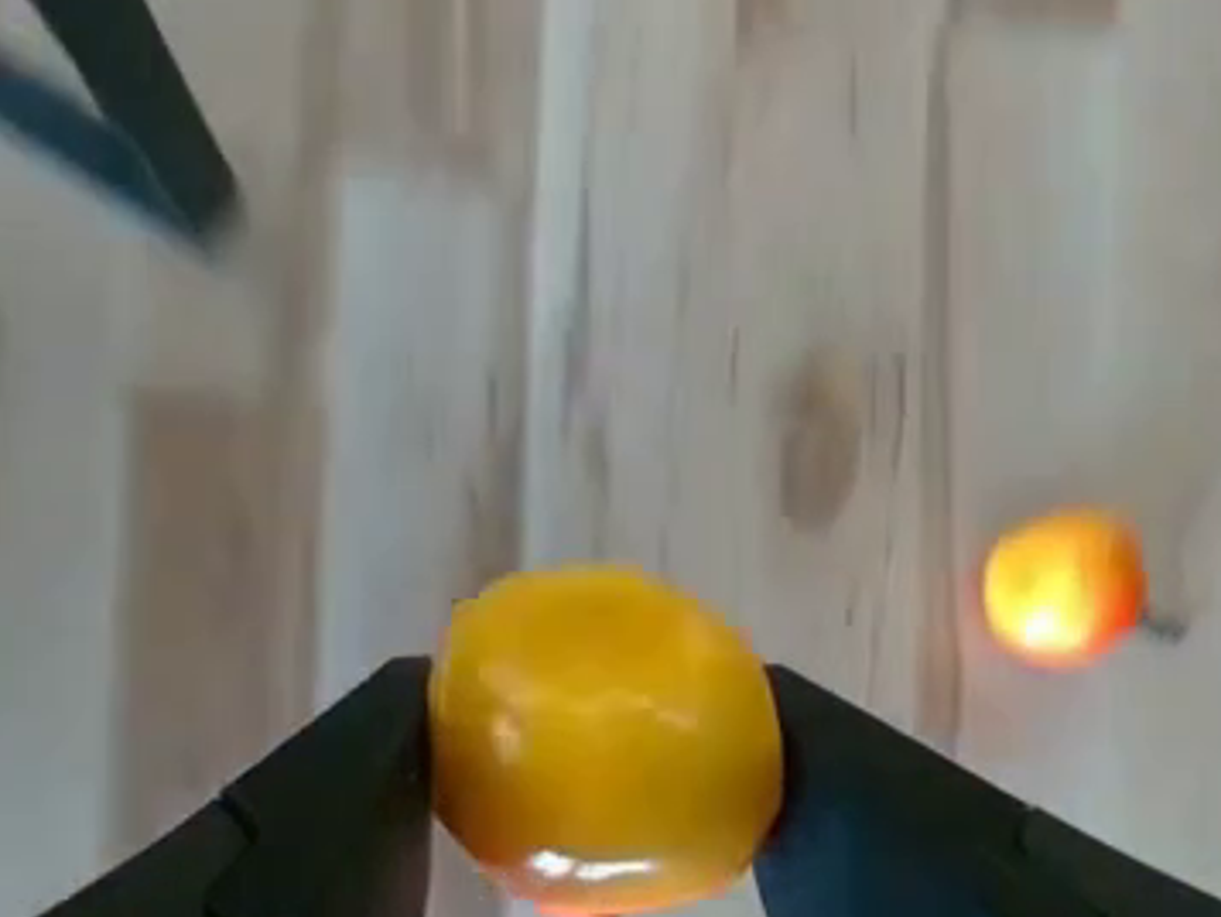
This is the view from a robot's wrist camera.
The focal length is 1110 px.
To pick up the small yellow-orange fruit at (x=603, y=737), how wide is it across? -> Looks like 31mm.
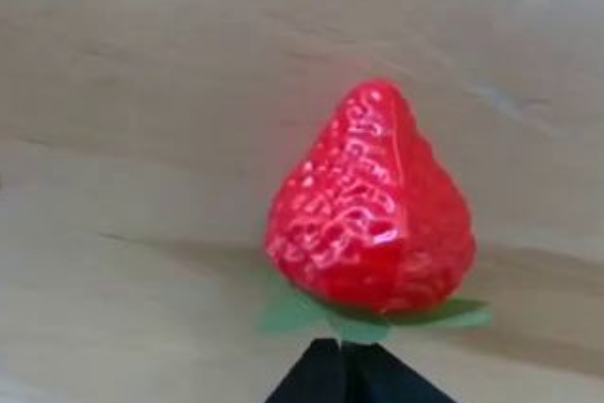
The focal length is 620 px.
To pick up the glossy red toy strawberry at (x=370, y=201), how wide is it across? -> Looks like 32mm.
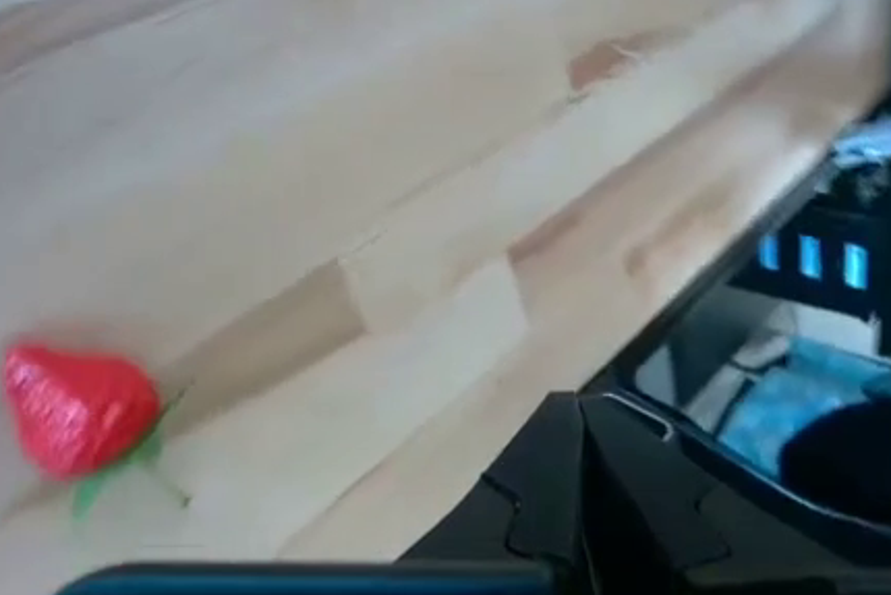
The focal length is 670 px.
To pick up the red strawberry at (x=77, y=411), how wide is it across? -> Looks like 33mm.
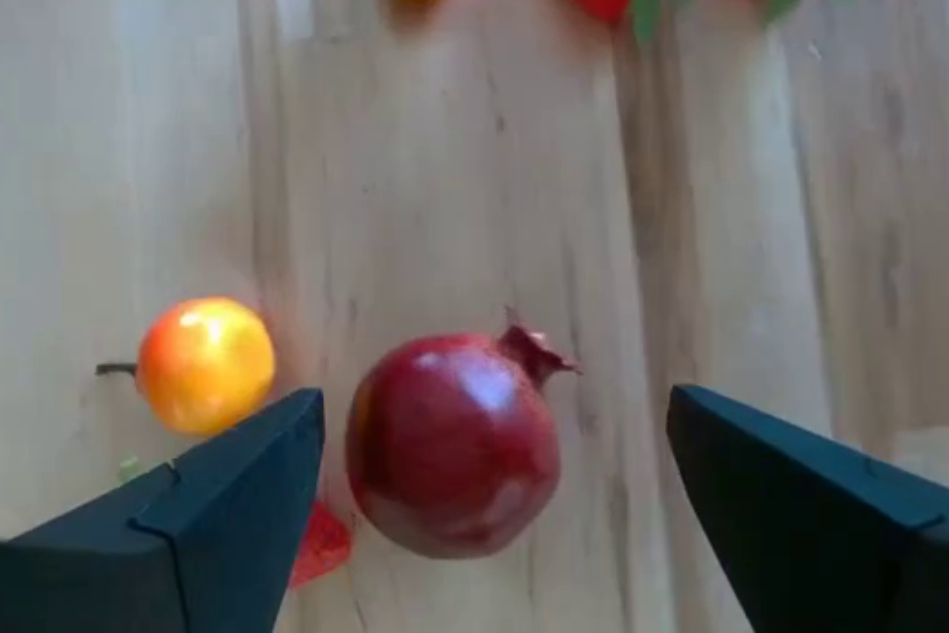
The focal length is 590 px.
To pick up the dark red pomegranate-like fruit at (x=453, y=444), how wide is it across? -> Looks like 42mm.
